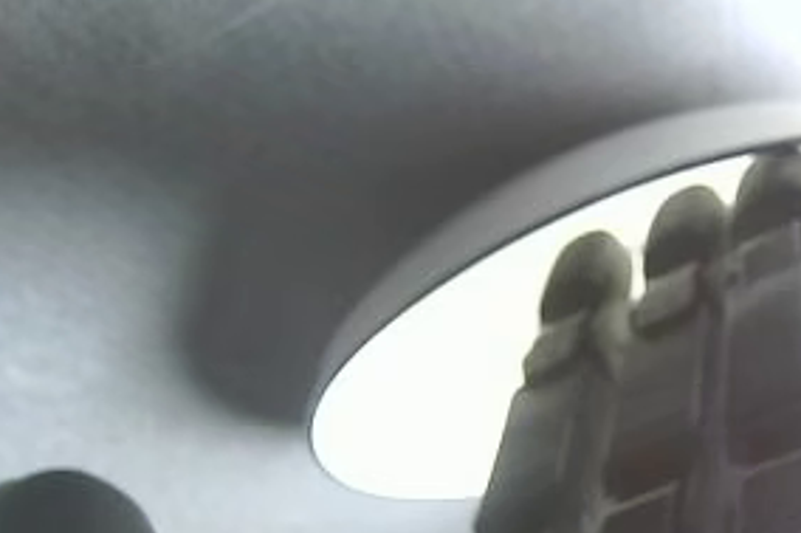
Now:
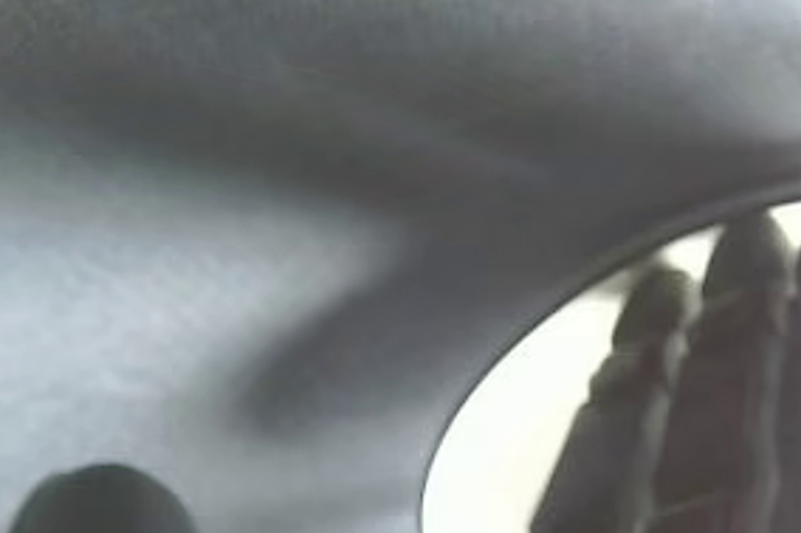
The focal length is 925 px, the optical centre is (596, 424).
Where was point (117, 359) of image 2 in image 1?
[11, 348]
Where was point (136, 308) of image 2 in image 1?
[3, 285]
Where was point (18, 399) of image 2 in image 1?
out of view
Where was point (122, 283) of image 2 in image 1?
out of view
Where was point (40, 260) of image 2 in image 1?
out of view
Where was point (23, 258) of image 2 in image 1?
out of view
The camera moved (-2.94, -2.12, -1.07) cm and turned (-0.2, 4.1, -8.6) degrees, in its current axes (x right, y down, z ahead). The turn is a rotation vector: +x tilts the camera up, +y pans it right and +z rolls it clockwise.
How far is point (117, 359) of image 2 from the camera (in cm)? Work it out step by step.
Same point in image 1: (11, 348)
Lens distortion: small
Without the rotation = (11, 348) rotated by (0.2, -4.1, 8.6) degrees = (-67, 245)
Shift in x = -67 − 117 = -184 px
Pixels from centre = -67 − 596 = -663 px
Depth = (focal length × move right − pixels from centre × move ahead) / shift = (925 × (-2.94) − (-663) × (-1.07)) / (-184) = (-2719.5 − 709.41) / (-184) = -3428.91 / (-184) = 18.6 cm
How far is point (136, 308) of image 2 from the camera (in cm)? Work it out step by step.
Same point in image 1: (3, 285)
Lens distortion: small
Without the rotation = (3, 285) rotated by (0.2, -4.1, 8.6) degrees = (-66, 178)
Shift in x = -66 − 136 = -202 px
Pixels from centre = -66 − 596 = -662 px
Depth = (focal length × move right − pixels from centre × move ahead) / shift = (925 × (-2.94) − (-662) × (-1.07)) / (-202) = (-2719.5 − 708.34) / (-202) = -3427.84 / (-202) = 17.0 cm
